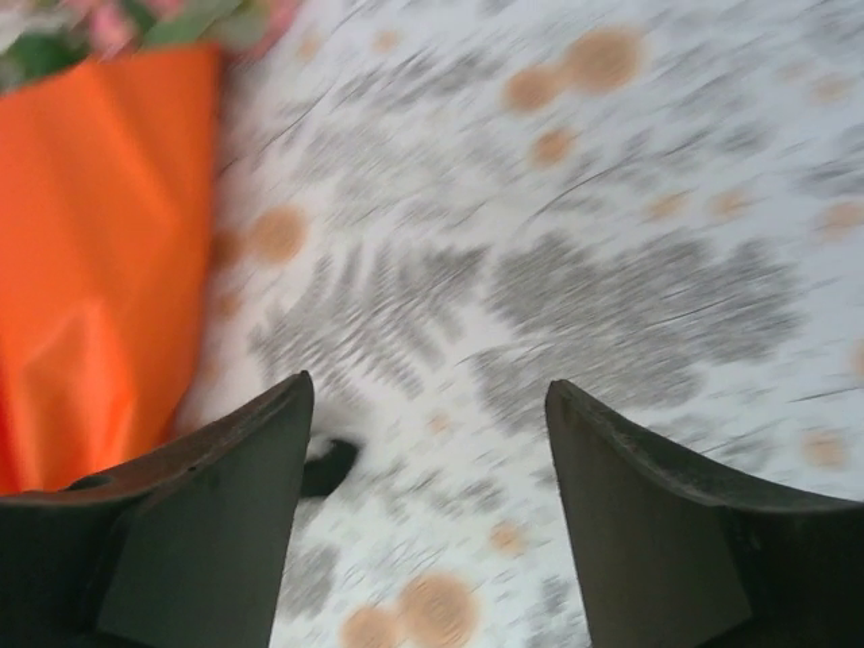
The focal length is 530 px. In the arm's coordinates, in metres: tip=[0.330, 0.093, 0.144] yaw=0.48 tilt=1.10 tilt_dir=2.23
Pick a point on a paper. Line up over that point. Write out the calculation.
Paper: at (95, 257)
Where the gripper would land: (517, 409)
Gap right in the picture ≈ -0.215 m
Gap up in the picture ≈ 0.080 m
Picture right, in the arm's axes = (cos(yaw), sin(yaw)) = (cos(0.48), sin(0.48)) = (0.887, 0.462)
Picture up, in the arm's axes = (-sin(yaw), cos(yaw)) = (-0.462, 0.887)
Move = gap right × picture right + gap up × picture up = -0.215 × (0.887, 0.462) + 0.080 × (-0.462, 0.887) = (-0.228, -0.028) m
Target = tip + move = (0.330, 0.093) + (-0.228, -0.028) = (0.102, 0.065) m
Distance to move = √((-0.228)² + (-0.028)²) = 0.230 m
Lined up before moving (within 0.02 m)? 0.230 ≥ 0.02, so no
